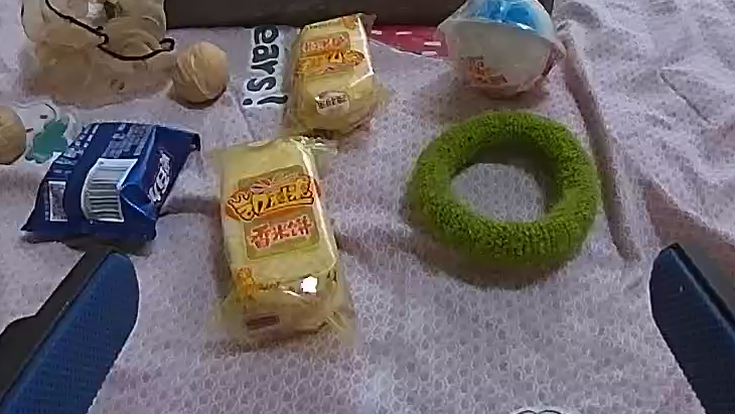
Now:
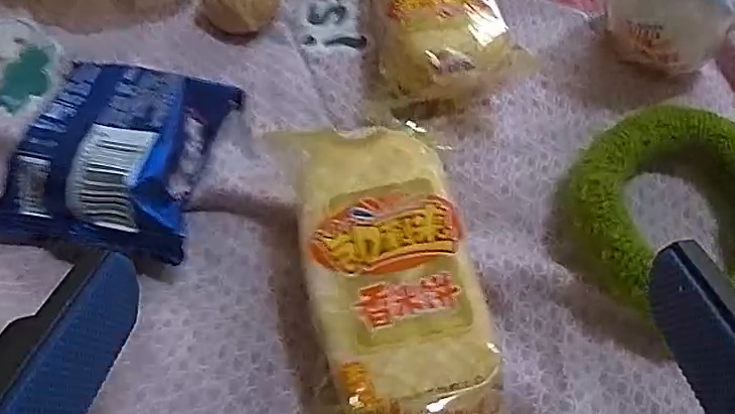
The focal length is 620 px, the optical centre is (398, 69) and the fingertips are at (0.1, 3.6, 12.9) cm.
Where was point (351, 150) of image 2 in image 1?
[255, 153]
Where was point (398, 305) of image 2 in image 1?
[274, 235]
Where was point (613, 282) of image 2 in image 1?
[442, 234]
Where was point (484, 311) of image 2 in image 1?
[330, 239]
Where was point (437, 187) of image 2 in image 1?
[306, 170]
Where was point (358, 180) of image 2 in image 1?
[257, 169]
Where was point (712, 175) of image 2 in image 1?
[538, 161]
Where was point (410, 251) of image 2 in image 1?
[285, 205]
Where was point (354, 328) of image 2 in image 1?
[247, 249]
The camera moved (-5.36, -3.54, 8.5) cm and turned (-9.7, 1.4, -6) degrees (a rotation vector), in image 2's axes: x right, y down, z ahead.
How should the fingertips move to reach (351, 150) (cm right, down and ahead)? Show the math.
In image 1: (255, 153)
Lens distortion: small
Without the rotation = (255, 153) rotated by (9.7, -1.4, 6) degrees = (237, 32)
Parallax in y = 32 - 150 = -118 px
Pixels from centre = 32 - 69 = -37 px
Depth = (focal length * move down - pixels from centre * move ahead) / parallax = (620 * (-3.54) - (-37) * 8.5) / (-118) = (-2194.8 - (-314.5)) / (-118) = -1880.3 / (-118) = 15.9 cm
Right of the camera = (x - centre x) * depth / focal length = (351 - 398) * 15.9 / 620 = -1.2 cm
Down from the camera = (y - centre y) * depth / focal length = (150 - 69) * 15.9 / 620 = 2.1 cm
Offset = (right, down, depth) - fingertips = (-1.2, 2.1, 15.9) - (0.1, 3.6, 12.9) = (-1.3, -1.5, 3.0) cm
If I closed now, would that point be between the fingertips? no
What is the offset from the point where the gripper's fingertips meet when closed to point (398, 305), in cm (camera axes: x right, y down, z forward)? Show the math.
In image 1: (274, 235)
Lens distortion: small
Without the rotation = (274, 235) rotated by (9.7, -1.4, 6) degrees = (251, 113)
Parallax in y = 113 - 305 = -192 px
Pixels from centre = 113 - 69 = 44 px
Depth = (focal length * move down - pixels from centre * move ahead) / parallax = (620 * (-3.54) - 44 * 8.5) / (-192) = (-2194.8 - 374) / (-192) = -2568.8 / (-192) = 13.4 cm
Right of the camera ~ 0.0 cm
Down from the camera ~ 5.3 cm
Offset = (right, down, depth) - fingertips = (0.0, 5.3, 13.4) - (0.1, 3.6, 12.9) = (-0.1, 1.7, 0.5) cm
If I closed now, would that point be between the fingertips? maybe
